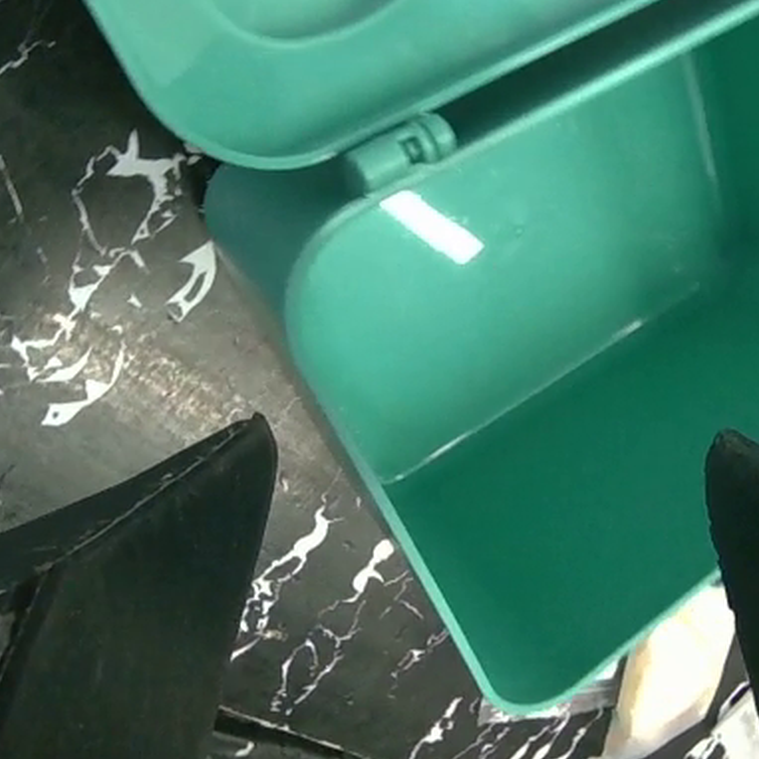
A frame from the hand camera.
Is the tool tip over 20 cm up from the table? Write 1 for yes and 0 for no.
0
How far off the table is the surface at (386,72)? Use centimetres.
11.0 cm
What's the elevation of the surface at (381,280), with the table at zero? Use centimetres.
0.0 cm
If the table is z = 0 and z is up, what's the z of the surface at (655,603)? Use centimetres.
11.9 cm
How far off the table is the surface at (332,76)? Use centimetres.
10.9 cm
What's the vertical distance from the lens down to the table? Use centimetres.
26.4 cm
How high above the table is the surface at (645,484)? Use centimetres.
7.8 cm
